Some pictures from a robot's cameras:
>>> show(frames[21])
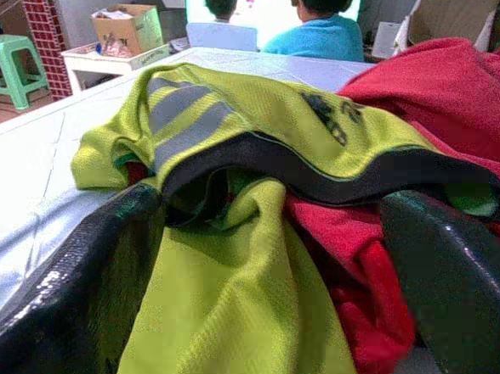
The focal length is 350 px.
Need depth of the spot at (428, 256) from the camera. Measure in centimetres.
8.1

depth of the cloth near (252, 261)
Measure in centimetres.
12.2

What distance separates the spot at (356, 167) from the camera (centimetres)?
15.9

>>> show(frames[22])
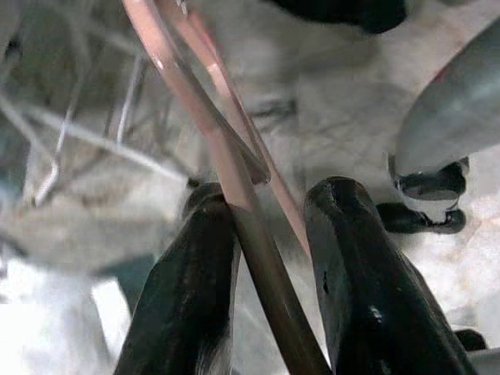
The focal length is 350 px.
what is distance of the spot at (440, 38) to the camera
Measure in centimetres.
93.6

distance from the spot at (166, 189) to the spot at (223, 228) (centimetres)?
96.4

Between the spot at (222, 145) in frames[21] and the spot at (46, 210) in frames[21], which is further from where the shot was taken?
spot at (46, 210) in frames[21]

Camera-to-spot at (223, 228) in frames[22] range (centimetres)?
7.4

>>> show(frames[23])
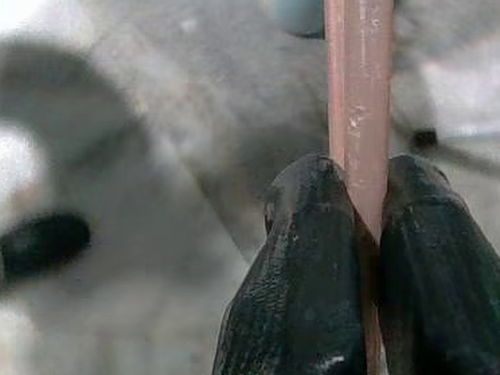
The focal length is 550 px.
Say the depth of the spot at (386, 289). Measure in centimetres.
7.0

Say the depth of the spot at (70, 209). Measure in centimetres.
70.8

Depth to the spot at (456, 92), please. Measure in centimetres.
79.3

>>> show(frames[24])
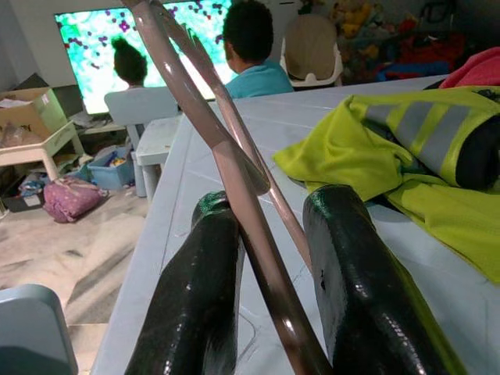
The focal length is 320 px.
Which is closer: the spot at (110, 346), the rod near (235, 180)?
rod near (235, 180)

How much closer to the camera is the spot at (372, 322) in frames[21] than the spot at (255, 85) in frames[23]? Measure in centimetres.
62.6

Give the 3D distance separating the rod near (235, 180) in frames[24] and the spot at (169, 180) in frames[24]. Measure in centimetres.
31.3

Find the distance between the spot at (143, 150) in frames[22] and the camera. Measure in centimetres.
108.3

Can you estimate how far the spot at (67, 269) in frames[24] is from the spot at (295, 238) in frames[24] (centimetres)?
153.8

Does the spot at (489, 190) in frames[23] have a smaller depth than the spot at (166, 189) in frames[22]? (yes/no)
yes

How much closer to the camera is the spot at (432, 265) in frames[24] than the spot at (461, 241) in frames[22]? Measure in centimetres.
52.4

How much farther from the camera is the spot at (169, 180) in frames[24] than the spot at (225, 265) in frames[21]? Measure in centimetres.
24.0

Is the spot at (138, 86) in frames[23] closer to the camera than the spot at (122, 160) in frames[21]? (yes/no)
no

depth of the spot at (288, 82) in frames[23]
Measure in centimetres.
75.5

